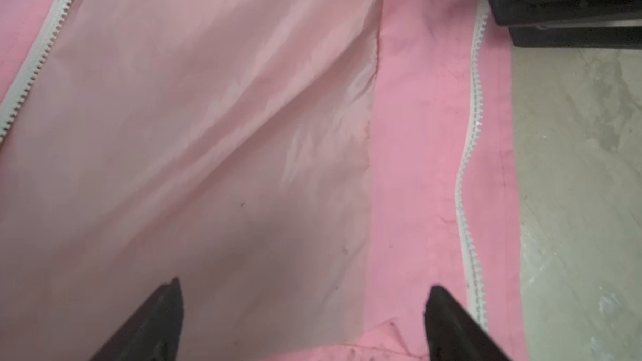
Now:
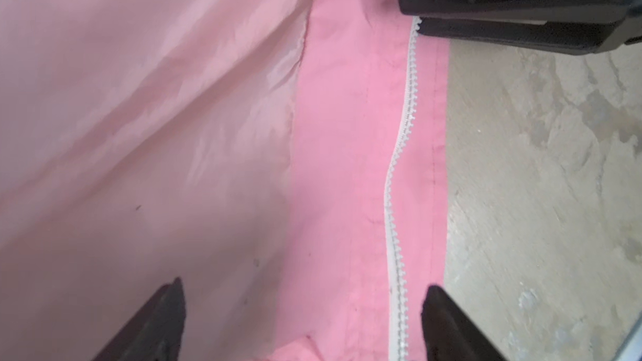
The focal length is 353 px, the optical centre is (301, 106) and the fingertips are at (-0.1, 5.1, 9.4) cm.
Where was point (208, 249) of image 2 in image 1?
[303, 239]
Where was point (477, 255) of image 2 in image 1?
[550, 258]
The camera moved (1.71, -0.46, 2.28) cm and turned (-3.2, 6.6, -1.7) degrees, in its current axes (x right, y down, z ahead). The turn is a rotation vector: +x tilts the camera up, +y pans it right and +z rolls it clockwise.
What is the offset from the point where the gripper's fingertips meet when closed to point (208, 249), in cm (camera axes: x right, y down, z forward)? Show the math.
Match in image 1: (303, 239)
Lens distortion: small
Corrected for the turn = (303, 239) rotated by (3.2, -6.6, 1.7) degrees = (259, 217)
Parallax in x = 259 - 208 = 51 px
Pixels from centre = 259 - 301 = -42 px
Depth = (focal length * move right - pixels from centre * move ahead) / parallax = (353 * 1.71 - (-42) * 2.28) / 51 = (603.63 - (-95.76)) / 51 = 699.39 / 51 = 13.7 cm
Right of the camera ~ -3.6 cm
Down from the camera ~ 5.2 cm
From the fingertips = (right, down, depth) - fingertips = (-3.6, 5.2, 13.7) - (-0.1, 5.1, 9.4) = (-3.5, 0.1, 4.3) cm
If I closed now, would that point be between the fingertips? no
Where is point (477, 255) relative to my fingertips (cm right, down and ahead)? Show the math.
Match in image 1: (550, 258)
Lens distortion: small
Corrected for the turn = (550, 258) rotated by (3.2, -6.6, 1.7) degrees = (485, 232)
Parallax in y = 232 - 255 = -23 px
Pixels from centre = 232 - 106 = 126 px
Depth = (focal length * move down - pixels from centre * move ahead) / parallax = (353 * (-0.46) - 126 * 2.28) / (-23) = (-162.38 - 287.28) / (-23) = -449.66 / (-23) = 19.6 cm
Right of the camera ~ 9.9 cm
Down from the camera ~ 7.8 cm
From the fingertips = (right, down, depth) - fingertips = (9.9, 7.8, 19.6) - (-0.1, 5.1, 9.4) = (10.0, 2.7, 10.2) cm
If I closed now, would that point be between the fingertips? no
